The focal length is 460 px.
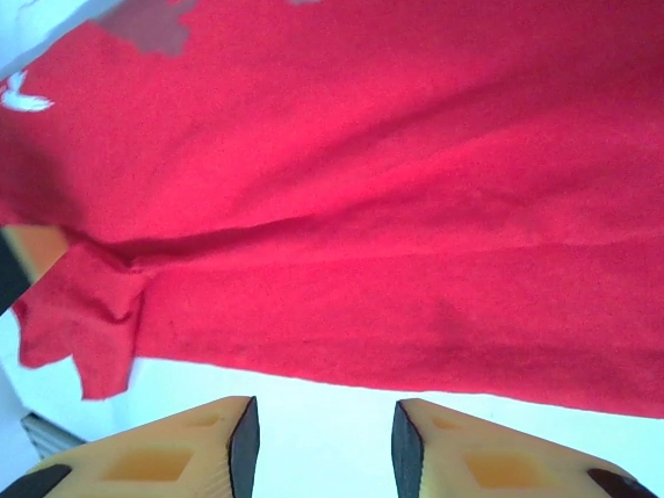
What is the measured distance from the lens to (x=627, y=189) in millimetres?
134

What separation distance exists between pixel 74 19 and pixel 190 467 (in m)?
0.26

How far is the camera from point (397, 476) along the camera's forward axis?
9.1 cm

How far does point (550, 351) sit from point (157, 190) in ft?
0.68

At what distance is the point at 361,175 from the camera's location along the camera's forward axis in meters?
0.18

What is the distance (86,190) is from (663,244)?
29.6 cm

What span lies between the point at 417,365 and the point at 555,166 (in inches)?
4.06

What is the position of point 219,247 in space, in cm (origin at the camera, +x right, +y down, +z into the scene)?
(-5.9, -0.1, 23.8)

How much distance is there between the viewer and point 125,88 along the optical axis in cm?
22.6

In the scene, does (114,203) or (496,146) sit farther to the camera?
(114,203)

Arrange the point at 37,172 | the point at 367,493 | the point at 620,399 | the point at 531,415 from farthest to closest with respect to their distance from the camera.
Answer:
1. the point at 37,172
2. the point at 367,493
3. the point at 531,415
4. the point at 620,399

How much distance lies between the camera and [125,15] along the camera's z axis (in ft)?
0.66

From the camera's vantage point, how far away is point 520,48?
133mm

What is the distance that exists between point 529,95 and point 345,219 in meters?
0.08

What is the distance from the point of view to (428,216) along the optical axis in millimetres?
171

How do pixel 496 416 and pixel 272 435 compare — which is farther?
pixel 272 435

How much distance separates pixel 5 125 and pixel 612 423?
0.37m

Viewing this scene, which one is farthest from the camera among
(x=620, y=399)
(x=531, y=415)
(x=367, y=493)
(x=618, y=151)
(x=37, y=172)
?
(x=37, y=172)

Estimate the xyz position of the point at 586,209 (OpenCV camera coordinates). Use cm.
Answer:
(7.9, -1.2, 14.2)

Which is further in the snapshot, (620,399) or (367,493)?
(367,493)

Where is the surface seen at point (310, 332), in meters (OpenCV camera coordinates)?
(-0.011, 0.042, 0.231)

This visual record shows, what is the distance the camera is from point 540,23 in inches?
5.08

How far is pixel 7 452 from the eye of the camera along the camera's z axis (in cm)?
65.7
